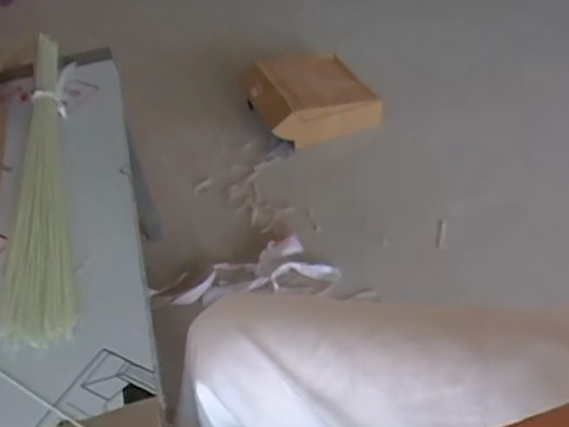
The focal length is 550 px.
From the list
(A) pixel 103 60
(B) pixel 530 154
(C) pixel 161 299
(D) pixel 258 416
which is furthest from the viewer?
(B) pixel 530 154

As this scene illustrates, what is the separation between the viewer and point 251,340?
0.47 meters

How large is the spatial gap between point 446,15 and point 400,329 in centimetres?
74.2

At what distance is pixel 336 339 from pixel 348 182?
1295 millimetres

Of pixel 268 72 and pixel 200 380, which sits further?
pixel 268 72

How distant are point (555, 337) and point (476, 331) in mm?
55

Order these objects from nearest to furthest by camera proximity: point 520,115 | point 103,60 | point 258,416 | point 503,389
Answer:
point 503,389
point 258,416
point 103,60
point 520,115

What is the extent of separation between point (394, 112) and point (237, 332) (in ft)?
4.17

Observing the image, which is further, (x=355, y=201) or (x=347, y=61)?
(x=347, y=61)

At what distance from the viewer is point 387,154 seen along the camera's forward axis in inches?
67.42

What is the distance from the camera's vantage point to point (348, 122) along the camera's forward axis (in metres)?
1.61

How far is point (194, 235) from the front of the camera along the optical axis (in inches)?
55.56

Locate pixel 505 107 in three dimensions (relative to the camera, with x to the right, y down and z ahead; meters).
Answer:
(0.573, -0.274, 1.419)

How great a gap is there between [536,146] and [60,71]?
49.80 inches

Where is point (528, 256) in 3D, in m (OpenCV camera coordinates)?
(0.587, 0.103, 1.329)

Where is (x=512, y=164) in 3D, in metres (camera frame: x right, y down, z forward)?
(0.665, -0.143, 1.602)

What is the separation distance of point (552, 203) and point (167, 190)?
96.0 centimetres

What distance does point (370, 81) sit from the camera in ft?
5.26

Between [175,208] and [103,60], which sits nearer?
[103,60]

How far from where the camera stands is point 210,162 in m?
1.62

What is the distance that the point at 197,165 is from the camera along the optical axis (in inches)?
64.10

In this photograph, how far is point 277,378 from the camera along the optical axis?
18.21 inches

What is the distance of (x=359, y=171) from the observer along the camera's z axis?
1.72 metres
